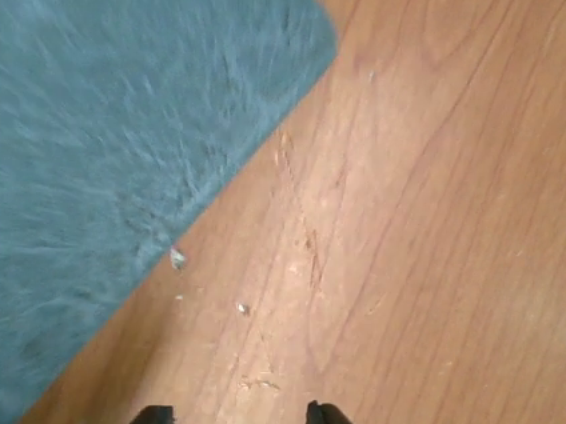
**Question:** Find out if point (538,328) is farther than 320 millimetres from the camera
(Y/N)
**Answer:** N

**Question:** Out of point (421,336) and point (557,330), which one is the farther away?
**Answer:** point (557,330)

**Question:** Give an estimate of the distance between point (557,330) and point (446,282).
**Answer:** 50 millimetres

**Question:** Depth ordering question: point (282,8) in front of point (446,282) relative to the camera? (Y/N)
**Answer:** Y

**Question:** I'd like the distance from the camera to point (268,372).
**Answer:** 136 millimetres

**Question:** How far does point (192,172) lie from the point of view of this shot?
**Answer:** 94 millimetres

